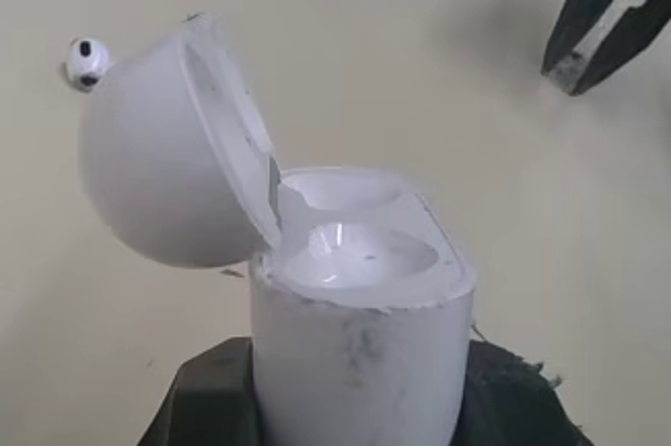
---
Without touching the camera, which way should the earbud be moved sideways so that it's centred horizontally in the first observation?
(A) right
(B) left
(A) right
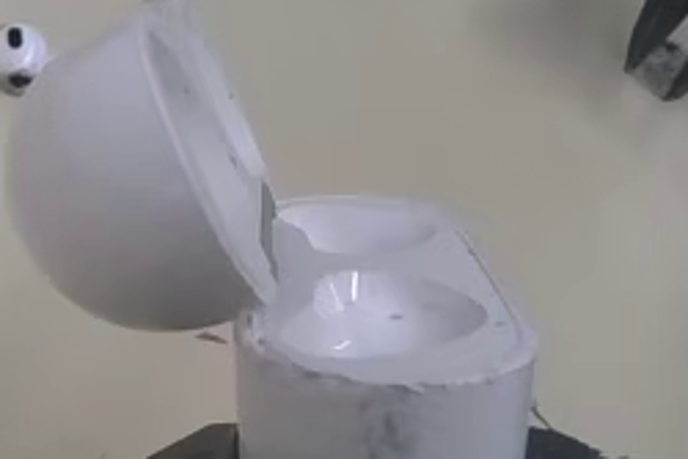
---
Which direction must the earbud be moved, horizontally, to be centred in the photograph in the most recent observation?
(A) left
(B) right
(B) right
